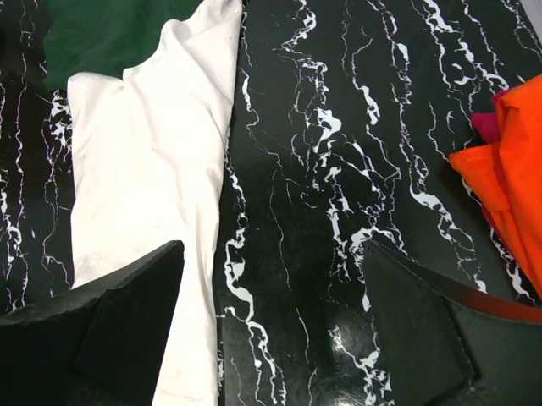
Relative to the camera, the surface at (x=423, y=78) sits at a depth of thirty-nine centimetres.
Taking the surface at (x=495, y=202) as the reference, the surface at (x=175, y=84) is farther away by nine centimetres.
The image puts the surface at (x=148, y=207) at a depth of thirty-seven centimetres.
As far as I can tell, the surface at (x=384, y=194) is thirty-six centimetres from the camera.
For the surface at (x=473, y=35) versus the surface at (x=316, y=386), the deeper object is the surface at (x=473, y=35).
